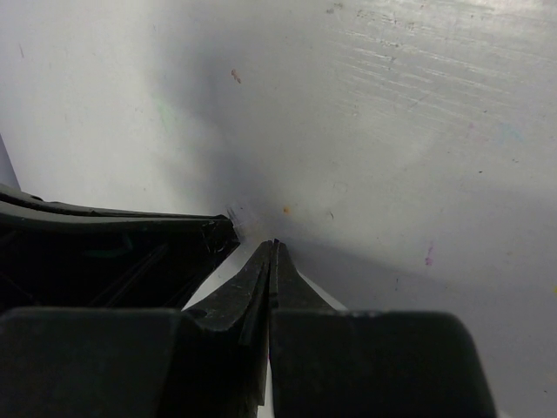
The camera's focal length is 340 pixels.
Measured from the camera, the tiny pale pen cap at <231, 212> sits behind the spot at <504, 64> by 9.2 cm.
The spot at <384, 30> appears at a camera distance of 8.9 cm.
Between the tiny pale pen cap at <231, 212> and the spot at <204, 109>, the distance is 4.9 cm.
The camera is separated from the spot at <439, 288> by 10.6 cm.
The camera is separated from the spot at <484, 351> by 10.3 cm.
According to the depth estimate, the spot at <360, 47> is 9.5 cm from the camera.
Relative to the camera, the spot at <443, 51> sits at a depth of 8.2 cm.
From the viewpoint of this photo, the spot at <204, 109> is 15.3 cm away.
